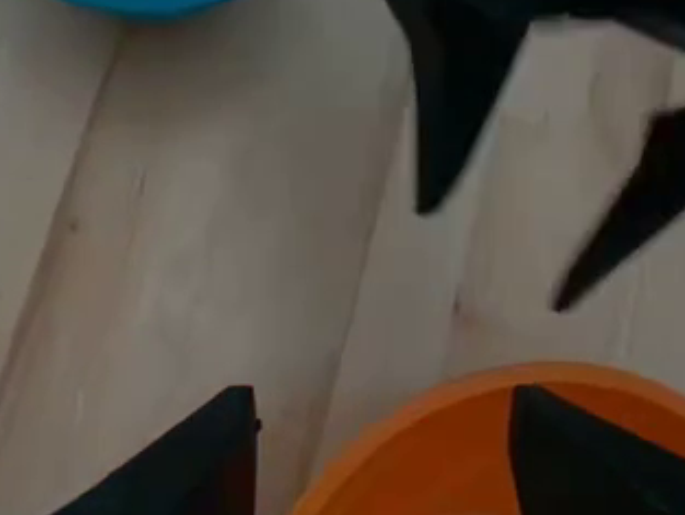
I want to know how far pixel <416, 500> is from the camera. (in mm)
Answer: 301 mm.
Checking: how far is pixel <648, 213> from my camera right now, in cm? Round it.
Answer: 17 cm.
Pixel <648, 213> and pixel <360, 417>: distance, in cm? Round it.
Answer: 18 cm.
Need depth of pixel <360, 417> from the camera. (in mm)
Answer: 317 mm.
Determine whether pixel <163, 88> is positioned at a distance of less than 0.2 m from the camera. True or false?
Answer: False.
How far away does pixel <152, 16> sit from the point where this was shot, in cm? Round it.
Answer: 27 cm.
